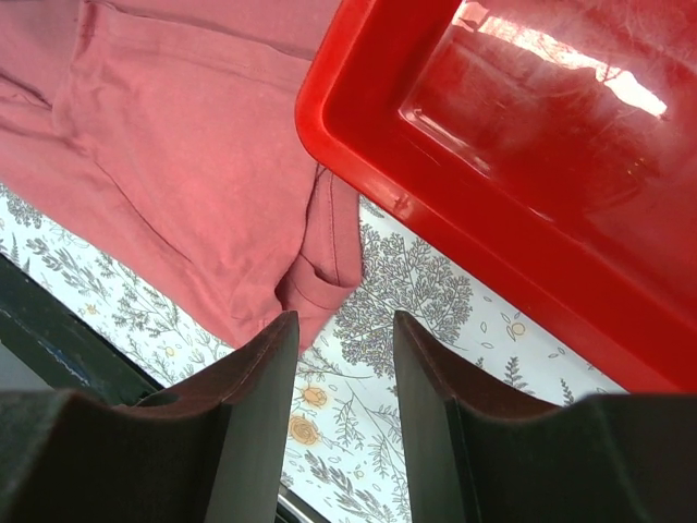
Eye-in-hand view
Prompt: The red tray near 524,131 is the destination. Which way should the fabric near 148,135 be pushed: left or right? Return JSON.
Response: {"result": "right"}

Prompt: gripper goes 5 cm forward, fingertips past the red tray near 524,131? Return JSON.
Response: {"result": false}

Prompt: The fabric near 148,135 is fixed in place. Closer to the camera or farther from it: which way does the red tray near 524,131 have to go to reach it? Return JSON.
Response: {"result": "farther"}

